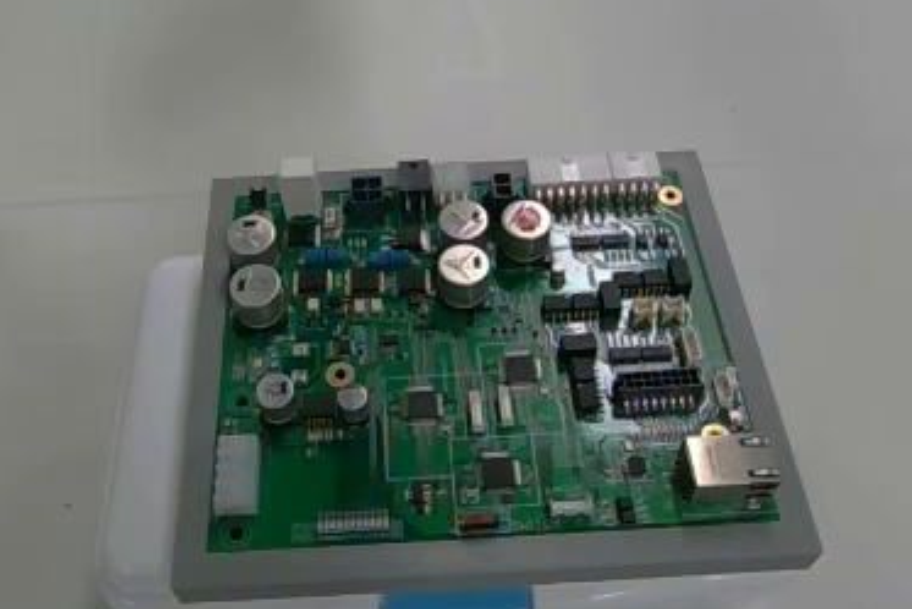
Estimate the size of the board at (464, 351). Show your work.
True span ≈ 16.9 cm
Edge pixels: (222, 363), (725, 339)
Span in pixels = √((725 - 222)² + (363 - 339)²) = 504 px
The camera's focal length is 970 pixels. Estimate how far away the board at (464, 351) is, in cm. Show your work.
Distance = focal length × true span / span in pixels = 970 × 16.9 / 504 = 32.5 cm
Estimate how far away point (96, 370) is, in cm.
49.8
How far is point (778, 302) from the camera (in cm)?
50.9
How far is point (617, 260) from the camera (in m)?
0.344
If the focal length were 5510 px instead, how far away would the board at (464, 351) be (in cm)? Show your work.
Distance = focal length × true span / span in pixels = 5510 × 16.9 / 504 = 184.8 cm
